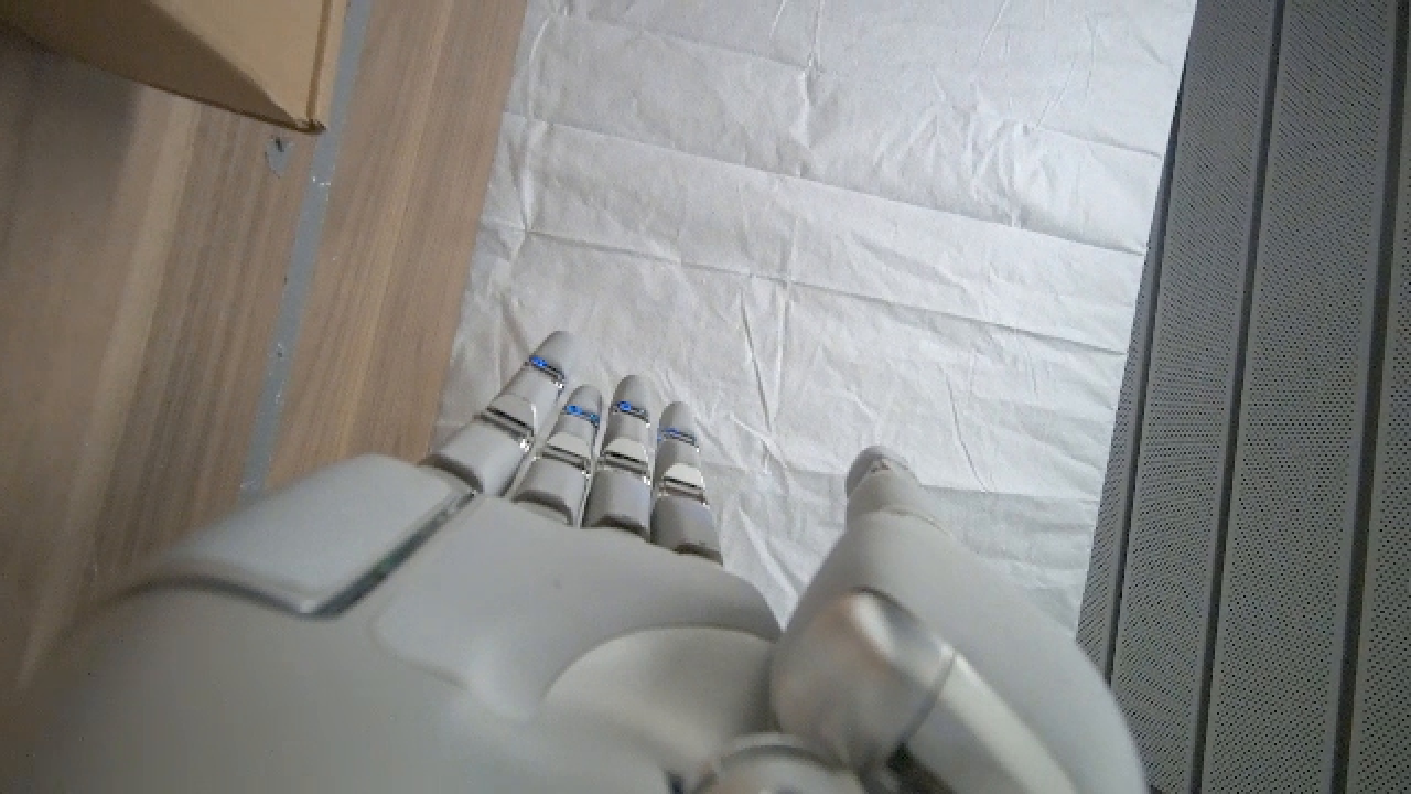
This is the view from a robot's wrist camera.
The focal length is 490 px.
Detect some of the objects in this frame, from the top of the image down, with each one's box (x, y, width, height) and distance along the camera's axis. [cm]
1. white cloth: [439, 0, 754, 629]; 57.6 cm
2. grey perforated panel: [1111, 2, 166, 790]; 117.8 cm
3. grey perforated panel: [1076, 157, 95, 518]; 130.7 cm

